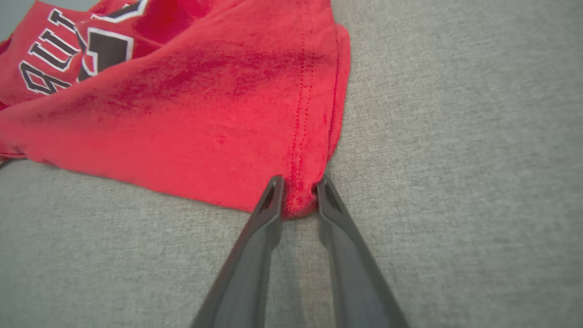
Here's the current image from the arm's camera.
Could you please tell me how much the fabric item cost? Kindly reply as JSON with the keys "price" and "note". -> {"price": null, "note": "The price can't be told from the photo."}
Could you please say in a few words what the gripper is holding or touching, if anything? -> The edge of a red garment
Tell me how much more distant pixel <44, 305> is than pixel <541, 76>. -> About 0.9 inches.
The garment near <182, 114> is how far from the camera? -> About 4.9 inches.
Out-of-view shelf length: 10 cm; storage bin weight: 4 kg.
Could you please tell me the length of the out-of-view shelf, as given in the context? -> The out-of-view shelf is 10 cm long.
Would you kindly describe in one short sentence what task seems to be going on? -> The gripper seems to be handling a piece of clothing, perhaps to fold or spread it.
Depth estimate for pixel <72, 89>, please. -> About 5.1 inches.
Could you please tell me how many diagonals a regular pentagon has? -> A regular pentagon has five diagonals.
